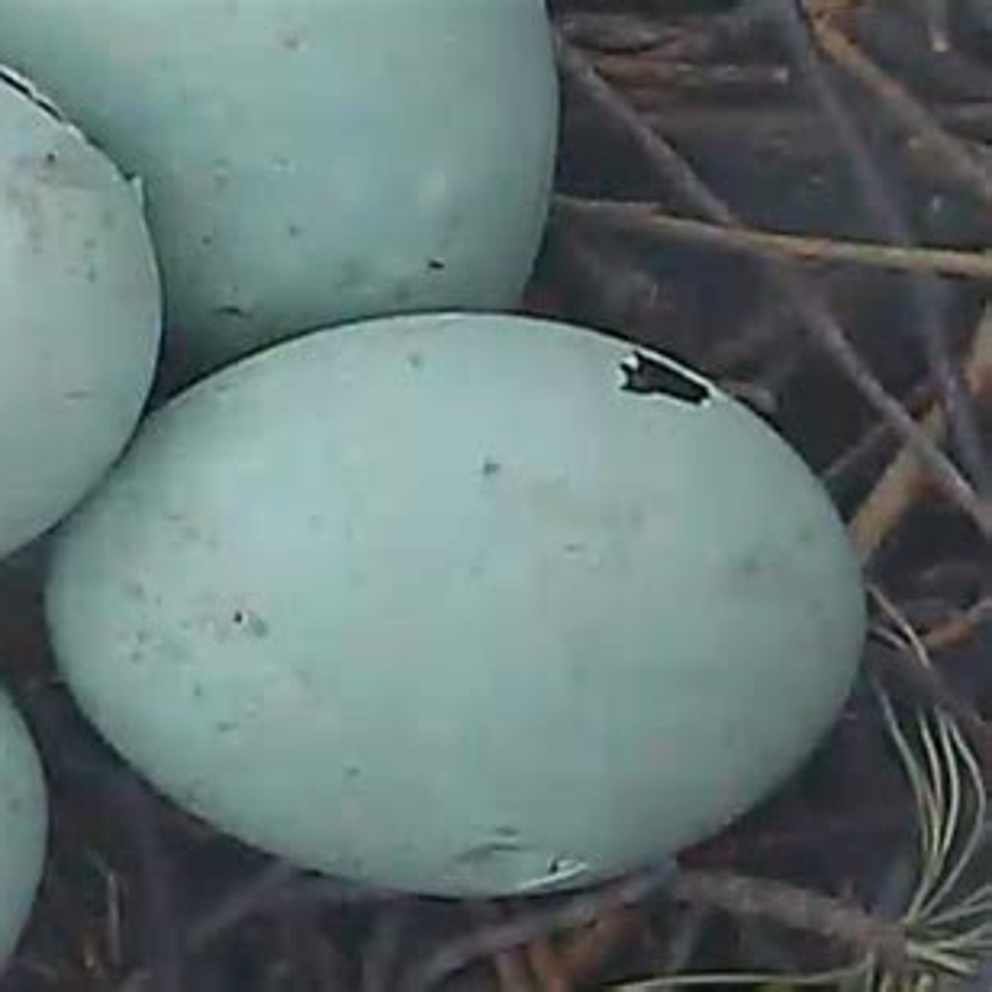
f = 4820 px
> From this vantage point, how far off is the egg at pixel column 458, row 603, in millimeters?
363 mm
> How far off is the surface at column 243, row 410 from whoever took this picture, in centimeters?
37.3 cm
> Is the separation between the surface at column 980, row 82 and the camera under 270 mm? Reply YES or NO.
NO
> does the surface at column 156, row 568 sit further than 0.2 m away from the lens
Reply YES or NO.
YES
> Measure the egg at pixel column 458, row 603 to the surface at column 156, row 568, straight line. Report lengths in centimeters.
2.4 cm
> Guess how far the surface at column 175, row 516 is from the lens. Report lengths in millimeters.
371 mm
